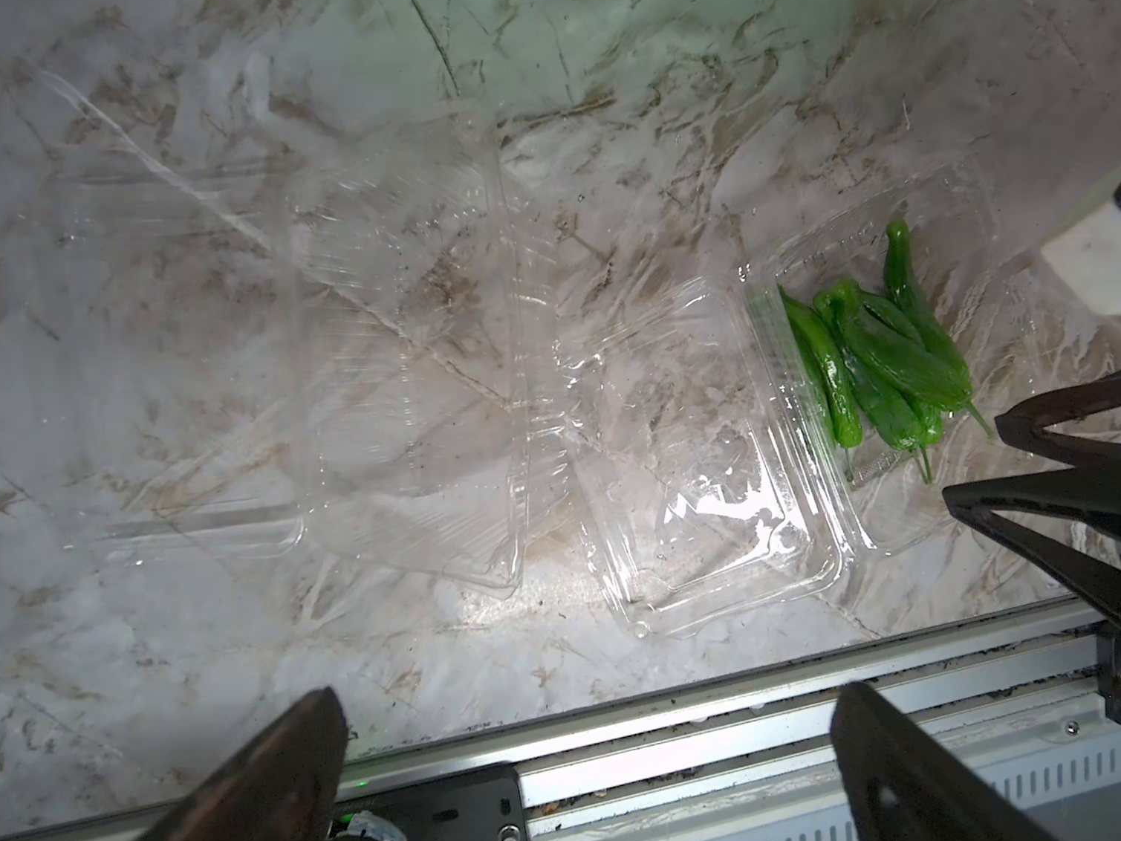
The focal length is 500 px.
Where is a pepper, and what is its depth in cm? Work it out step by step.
Location: (810, 331)
Edge pixels: (801, 303), (855, 446)
Span in the image = sqrt((855 - 801)**2 + (446 - 303)**2) = 153 px
Actual span ~ 8.6 cm
Distance = focal length * actual span / span in the image = 500 * 8.6 / 153 = 28.1 cm
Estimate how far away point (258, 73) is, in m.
0.260
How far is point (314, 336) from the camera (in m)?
0.274
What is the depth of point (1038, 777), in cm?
35.6
